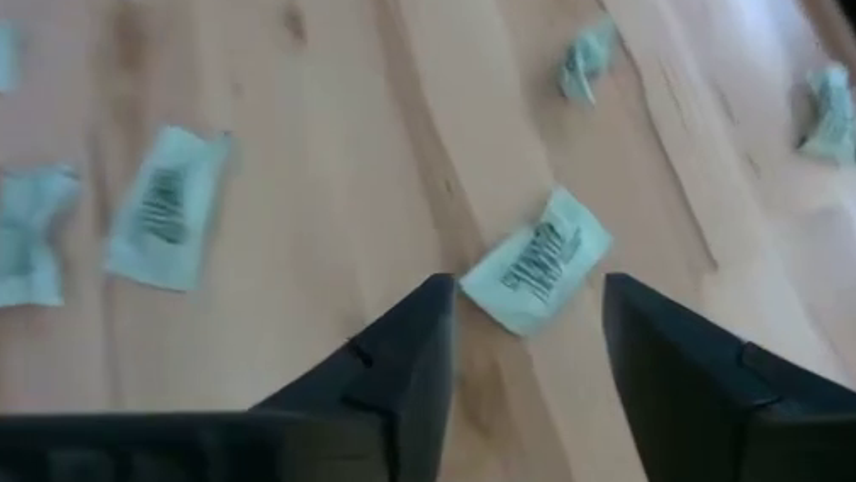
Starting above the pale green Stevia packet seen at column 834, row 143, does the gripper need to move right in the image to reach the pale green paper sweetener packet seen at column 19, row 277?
no
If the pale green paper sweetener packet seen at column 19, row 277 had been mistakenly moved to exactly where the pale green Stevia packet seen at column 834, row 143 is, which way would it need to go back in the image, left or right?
left
